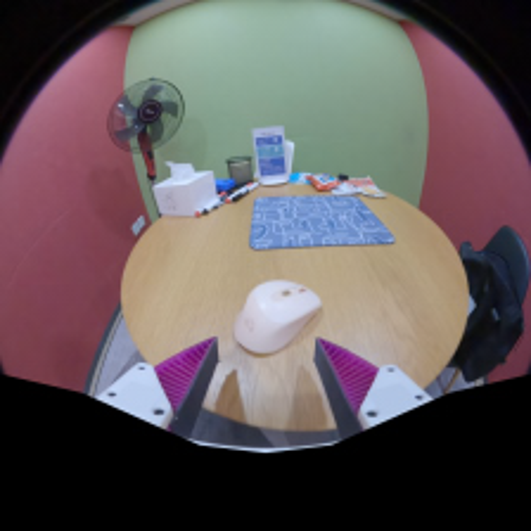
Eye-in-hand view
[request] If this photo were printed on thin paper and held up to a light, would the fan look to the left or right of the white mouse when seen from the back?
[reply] right
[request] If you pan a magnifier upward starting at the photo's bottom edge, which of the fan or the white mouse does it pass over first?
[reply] the white mouse
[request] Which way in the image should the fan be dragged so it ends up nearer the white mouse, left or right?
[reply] right
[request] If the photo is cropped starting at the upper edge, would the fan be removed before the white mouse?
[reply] yes
